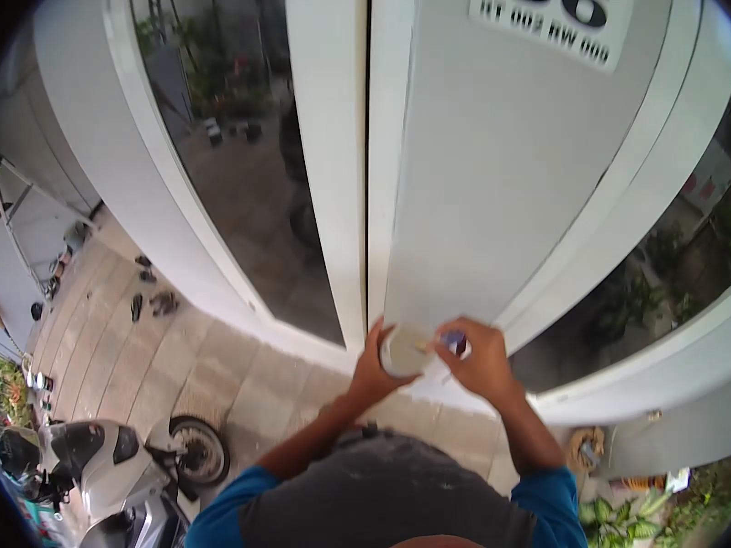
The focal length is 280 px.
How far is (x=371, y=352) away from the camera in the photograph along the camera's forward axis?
0.451 m

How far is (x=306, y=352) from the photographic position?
1.622 metres

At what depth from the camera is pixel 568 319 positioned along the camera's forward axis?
1.448 meters

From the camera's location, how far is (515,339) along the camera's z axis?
640 millimetres

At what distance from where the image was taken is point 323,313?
5.806ft

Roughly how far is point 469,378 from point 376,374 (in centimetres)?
17.0

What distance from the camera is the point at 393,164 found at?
34.0 centimetres

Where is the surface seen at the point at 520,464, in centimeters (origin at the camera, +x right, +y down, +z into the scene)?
(25.8, 32.6, 34.2)

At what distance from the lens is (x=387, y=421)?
142.4 centimetres

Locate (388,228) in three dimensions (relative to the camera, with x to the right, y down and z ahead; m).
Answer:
(0.037, -0.073, 0.447)

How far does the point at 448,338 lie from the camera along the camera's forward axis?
34.5cm

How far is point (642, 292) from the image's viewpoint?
3.732ft

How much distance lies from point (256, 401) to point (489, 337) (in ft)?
5.195

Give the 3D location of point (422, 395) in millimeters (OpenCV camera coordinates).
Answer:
(327, 711, 1515)
